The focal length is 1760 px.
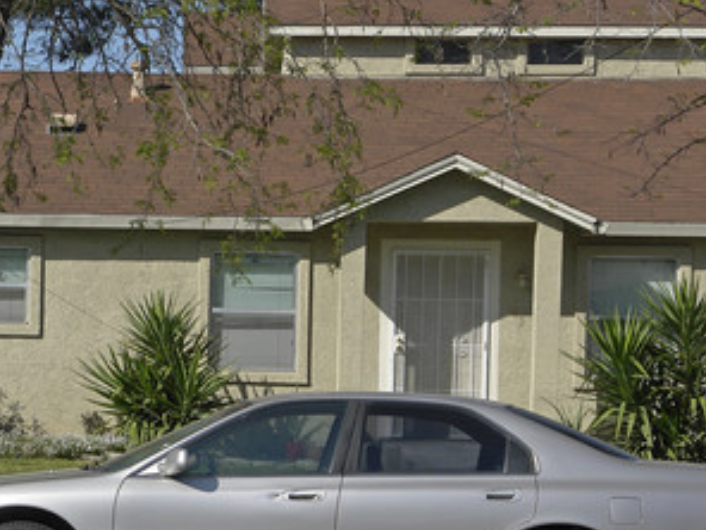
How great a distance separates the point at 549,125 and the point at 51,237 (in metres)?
6.34

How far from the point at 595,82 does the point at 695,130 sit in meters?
1.92

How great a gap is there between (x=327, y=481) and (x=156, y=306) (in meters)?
9.75

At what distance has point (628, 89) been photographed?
76.4 feet

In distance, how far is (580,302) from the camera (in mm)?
20216

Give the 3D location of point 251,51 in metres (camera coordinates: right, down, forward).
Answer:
(-0.61, -1.29, 10.59)

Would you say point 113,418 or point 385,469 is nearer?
point 385,469

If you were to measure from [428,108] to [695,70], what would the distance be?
3.99 m

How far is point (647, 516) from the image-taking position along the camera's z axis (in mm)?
9724

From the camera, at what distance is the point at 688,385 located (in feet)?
61.8

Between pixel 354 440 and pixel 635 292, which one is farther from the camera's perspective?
pixel 635 292

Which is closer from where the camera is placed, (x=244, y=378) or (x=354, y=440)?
(x=354, y=440)

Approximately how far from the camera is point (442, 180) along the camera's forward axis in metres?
19.4

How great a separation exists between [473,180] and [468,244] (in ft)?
4.41

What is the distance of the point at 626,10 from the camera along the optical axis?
78.8 ft

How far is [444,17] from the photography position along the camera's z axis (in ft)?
79.4

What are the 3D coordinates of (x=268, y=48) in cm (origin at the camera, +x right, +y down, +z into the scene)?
(-51, -131, 1070)

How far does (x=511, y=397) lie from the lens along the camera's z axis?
2028cm

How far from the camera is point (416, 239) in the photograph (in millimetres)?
20435

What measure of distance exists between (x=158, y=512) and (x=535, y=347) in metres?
10.4

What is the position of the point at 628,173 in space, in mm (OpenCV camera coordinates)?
(3241, -1088, 21073)
